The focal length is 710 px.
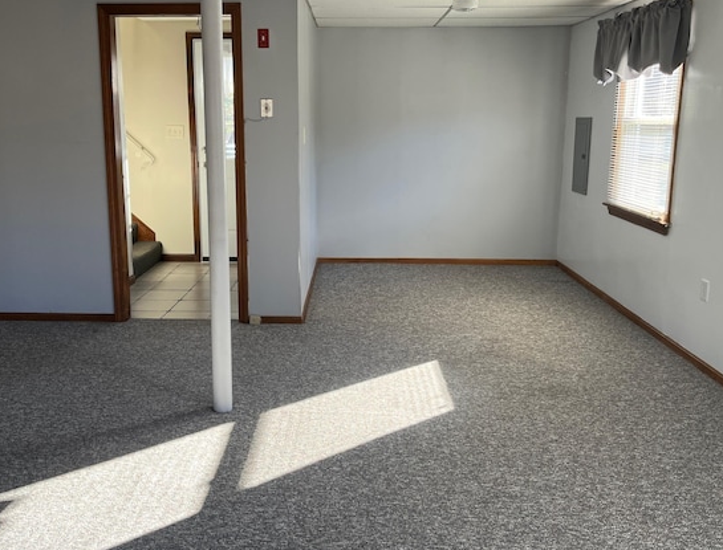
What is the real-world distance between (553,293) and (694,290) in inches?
64.4

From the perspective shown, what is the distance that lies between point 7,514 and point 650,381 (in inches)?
121

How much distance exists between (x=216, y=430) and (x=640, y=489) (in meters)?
1.74

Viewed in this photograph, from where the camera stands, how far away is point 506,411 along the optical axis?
337 cm

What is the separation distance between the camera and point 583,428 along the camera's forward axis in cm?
319

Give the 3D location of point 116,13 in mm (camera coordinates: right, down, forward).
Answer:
(-1532, -1631, 4374)

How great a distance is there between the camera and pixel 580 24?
237 inches

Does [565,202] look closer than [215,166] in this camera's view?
No

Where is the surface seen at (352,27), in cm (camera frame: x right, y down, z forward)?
(-8, -221, 629)

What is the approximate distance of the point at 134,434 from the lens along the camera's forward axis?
3079 millimetres

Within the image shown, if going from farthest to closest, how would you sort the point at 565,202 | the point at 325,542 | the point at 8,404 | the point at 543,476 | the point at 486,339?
1. the point at 565,202
2. the point at 486,339
3. the point at 8,404
4. the point at 543,476
5. the point at 325,542

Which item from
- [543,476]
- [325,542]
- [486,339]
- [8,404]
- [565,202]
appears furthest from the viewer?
[565,202]

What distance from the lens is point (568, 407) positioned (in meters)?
3.42

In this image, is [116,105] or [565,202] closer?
[116,105]

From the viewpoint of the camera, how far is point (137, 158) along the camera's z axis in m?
6.56

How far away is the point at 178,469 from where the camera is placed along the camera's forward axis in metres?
2.77

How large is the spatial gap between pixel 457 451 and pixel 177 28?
4.91 m

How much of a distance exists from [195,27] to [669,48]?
400 centimetres

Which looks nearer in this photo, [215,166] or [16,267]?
[215,166]

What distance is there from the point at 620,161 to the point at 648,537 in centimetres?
345

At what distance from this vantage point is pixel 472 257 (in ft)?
22.2

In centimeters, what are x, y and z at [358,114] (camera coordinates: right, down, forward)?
(-2, -147, 649)

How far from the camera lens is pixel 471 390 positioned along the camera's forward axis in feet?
11.9
